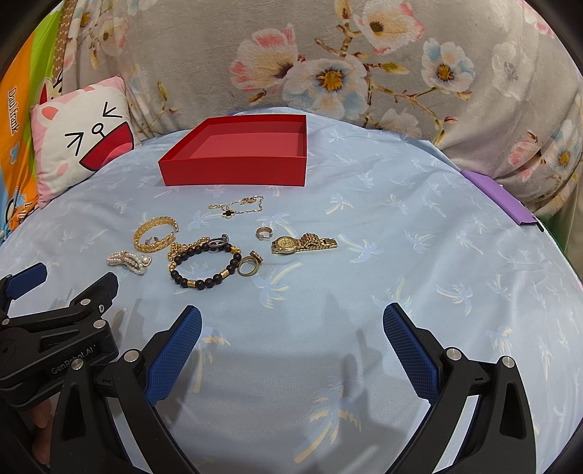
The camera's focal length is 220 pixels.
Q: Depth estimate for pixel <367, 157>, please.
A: 42.1 centimetres
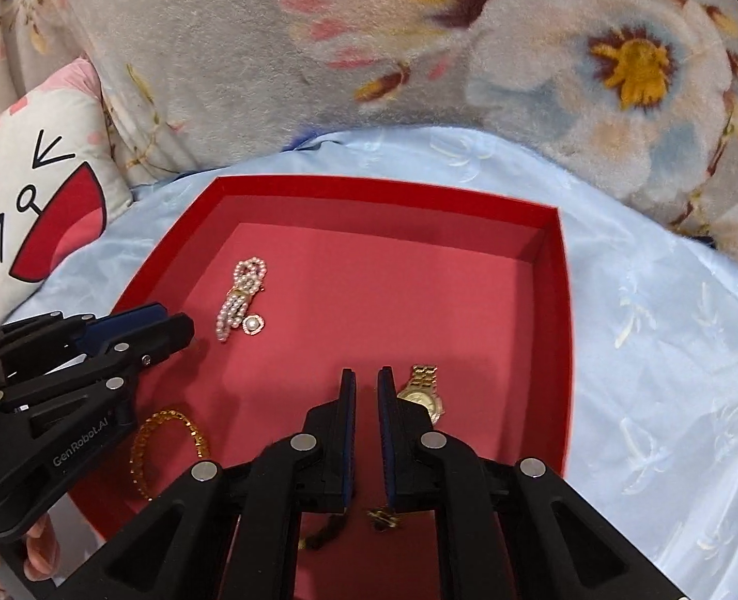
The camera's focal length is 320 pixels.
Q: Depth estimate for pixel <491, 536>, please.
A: 4.3 centimetres
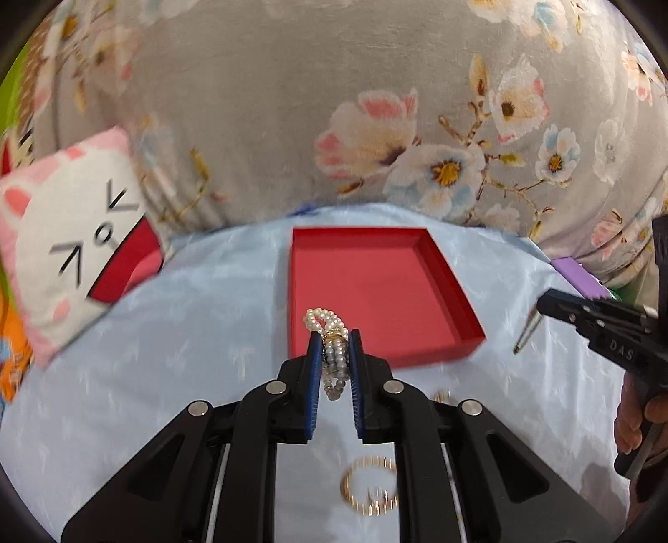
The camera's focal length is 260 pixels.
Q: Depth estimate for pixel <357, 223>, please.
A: 48.7 centimetres
